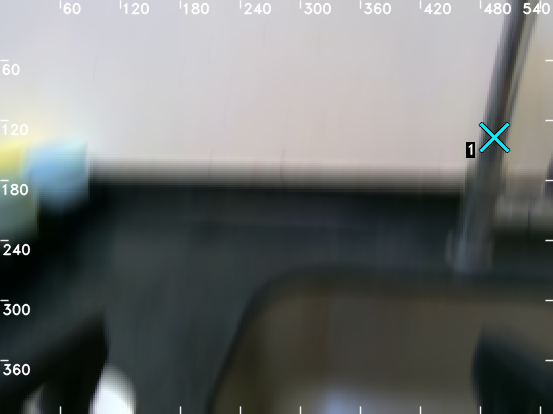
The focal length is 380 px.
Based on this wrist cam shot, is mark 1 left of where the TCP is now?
No
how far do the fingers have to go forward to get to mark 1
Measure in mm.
283
